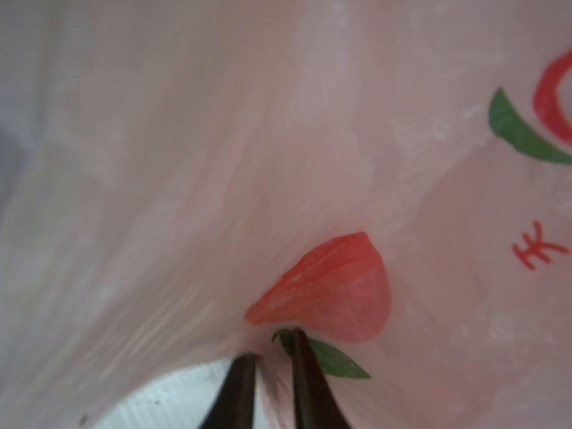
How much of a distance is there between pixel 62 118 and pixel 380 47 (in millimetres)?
116

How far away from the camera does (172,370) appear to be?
0.334 feet

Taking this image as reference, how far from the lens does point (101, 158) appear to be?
3.44 inches

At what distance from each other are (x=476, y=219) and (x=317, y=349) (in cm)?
7.6

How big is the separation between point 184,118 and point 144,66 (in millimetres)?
22

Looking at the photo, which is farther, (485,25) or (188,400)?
(188,400)

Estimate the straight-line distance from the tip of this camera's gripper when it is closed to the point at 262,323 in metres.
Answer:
0.008

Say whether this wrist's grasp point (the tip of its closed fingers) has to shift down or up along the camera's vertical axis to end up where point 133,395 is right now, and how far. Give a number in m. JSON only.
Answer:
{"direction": "down", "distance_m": 0.026}

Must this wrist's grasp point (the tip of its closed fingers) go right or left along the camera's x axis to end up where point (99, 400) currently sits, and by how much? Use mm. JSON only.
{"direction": "left", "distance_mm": 76}

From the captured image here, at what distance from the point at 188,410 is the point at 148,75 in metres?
0.129

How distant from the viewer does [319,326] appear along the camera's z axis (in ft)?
0.326

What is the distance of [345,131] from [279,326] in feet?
0.248

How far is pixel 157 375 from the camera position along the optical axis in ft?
0.335

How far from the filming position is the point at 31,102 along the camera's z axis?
81 millimetres

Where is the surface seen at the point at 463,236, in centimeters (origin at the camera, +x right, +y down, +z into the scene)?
(6.7, 0.8, 9.4)

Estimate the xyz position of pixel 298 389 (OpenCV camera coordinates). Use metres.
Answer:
(0.003, 0.046, 0.068)

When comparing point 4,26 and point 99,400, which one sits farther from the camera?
point 99,400

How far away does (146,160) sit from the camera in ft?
0.291

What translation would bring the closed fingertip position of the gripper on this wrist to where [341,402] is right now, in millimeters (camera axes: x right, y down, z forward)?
(28, 24, 6)

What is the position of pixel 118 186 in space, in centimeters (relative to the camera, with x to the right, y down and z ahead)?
(-6.5, -1.0, 9.0)

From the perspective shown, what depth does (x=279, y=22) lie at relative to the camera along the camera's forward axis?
0.265 feet

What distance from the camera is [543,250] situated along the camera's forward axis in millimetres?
92

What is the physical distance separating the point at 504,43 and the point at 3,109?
6.89 inches

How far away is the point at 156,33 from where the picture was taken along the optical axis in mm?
82

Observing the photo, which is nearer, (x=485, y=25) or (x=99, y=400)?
(x=485, y=25)
